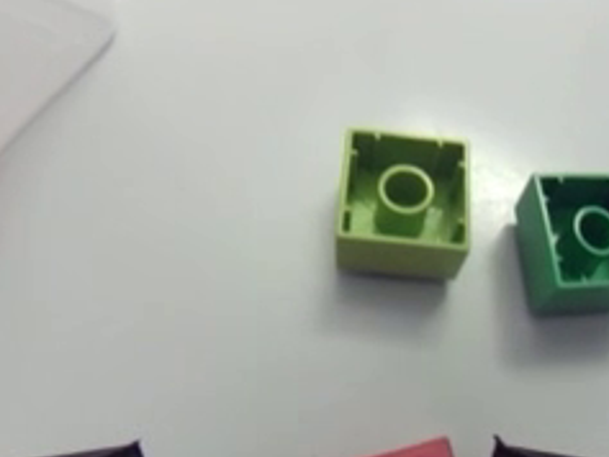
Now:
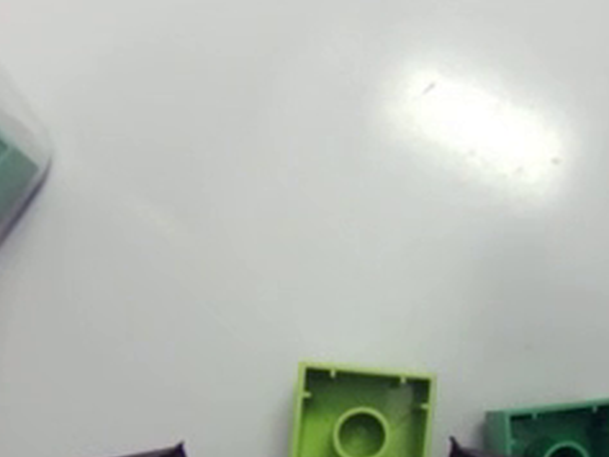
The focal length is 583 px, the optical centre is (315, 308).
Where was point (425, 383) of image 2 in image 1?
[460, 151]
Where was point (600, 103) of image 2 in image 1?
[580, 6]
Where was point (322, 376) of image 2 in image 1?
[368, 139]
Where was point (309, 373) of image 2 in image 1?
[356, 139]
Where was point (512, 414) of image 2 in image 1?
[542, 179]
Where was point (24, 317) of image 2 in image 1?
[75, 149]
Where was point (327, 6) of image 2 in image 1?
out of view
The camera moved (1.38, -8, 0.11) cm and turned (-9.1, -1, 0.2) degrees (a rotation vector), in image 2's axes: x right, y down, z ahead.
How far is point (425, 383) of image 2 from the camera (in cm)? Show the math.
Match in image 1: (460, 151)
Lens distortion: too large to triangulate
Depth by eye ≈ 13.3 cm
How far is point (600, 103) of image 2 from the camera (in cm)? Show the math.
Match in image 1: (580, 6)
Lens distortion: too large to triangulate
Depth by eye ≈ 16.4 cm
